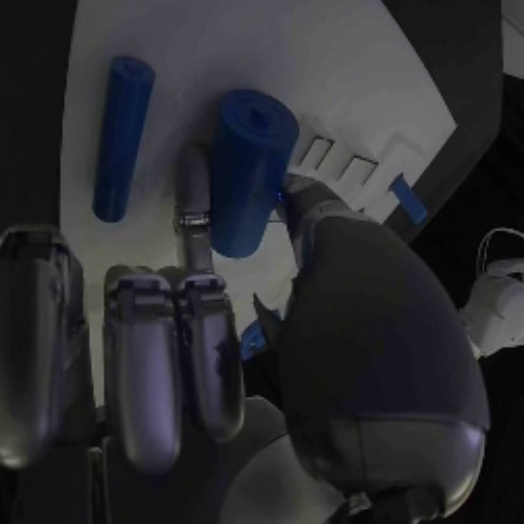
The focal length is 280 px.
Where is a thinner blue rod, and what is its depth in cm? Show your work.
Position in the image: (119, 138)
Endpoints: (106, 222), (135, 58)
Size in the image = √((135 − 106)² + (222 − 58)²) = 167 px
Real size ≈ 5.0 cm
Distance from the camera = focal length × real size / size in the image = 280 × 5.0 / 167 = 8.4 cm
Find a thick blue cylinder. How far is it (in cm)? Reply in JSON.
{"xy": [250, 167], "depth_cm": 10.3}
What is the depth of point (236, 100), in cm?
10.4
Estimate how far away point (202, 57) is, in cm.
9.6
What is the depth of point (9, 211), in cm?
9.3
